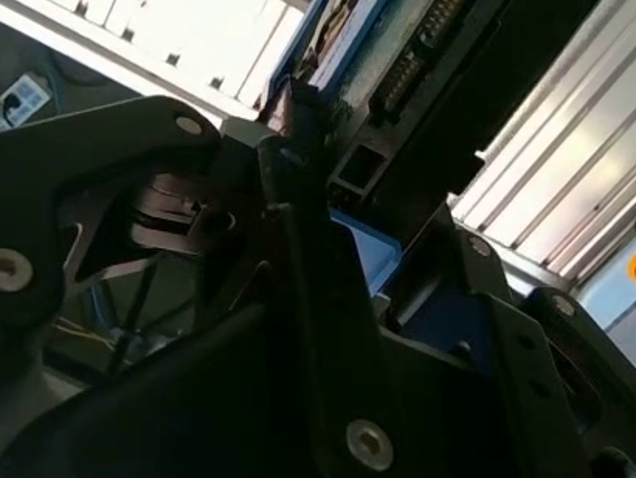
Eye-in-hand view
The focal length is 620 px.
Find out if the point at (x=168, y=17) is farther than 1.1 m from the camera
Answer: no
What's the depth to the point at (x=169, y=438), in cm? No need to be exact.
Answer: 7 cm
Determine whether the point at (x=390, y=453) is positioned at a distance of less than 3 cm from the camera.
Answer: no
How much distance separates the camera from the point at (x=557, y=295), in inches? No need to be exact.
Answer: 5 in
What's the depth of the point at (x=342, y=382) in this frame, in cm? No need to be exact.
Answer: 8 cm
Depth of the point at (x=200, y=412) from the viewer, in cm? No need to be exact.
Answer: 7 cm
